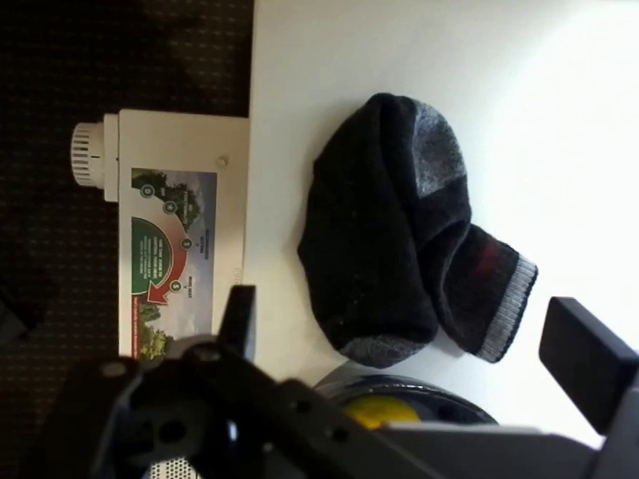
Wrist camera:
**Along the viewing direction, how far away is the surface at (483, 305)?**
~13.2 inches.

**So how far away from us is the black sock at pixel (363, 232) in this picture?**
~12.3 inches.

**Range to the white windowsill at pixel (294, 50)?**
~12.0 inches.

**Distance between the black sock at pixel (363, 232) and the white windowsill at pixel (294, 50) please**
~4.4 inches.

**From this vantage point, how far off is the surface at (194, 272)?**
~19.6 inches.

